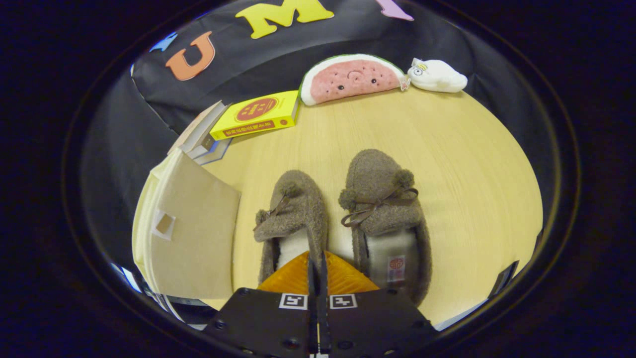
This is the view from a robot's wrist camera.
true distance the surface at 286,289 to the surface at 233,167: 35.6 cm
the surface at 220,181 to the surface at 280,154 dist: 13.8 cm
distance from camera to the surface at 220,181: 23.7 cm
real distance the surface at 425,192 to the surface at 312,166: 19.0 cm
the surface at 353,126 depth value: 31.7 cm
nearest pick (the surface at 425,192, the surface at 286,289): the surface at 286,289
